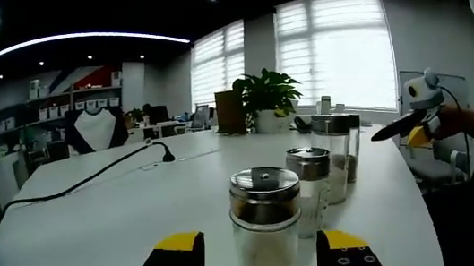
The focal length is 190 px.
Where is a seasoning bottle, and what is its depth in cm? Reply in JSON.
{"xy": [265, 210], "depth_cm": 9.5}
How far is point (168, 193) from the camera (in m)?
0.289
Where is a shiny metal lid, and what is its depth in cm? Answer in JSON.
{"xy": [308, 163], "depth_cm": 16.0}
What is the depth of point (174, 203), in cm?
25.3
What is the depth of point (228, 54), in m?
3.277
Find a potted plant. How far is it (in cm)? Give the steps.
Position in the image: (267, 94)
Opposite edges: (245, 109), (295, 89)
Span in pixels = √((295 - 245)² + (109 - 89)²) = 54 px
True span ≈ 29.7 cm
Depth = focal length · true span / span in pixels = 190 · 29.7 / 54 = 104.5 cm
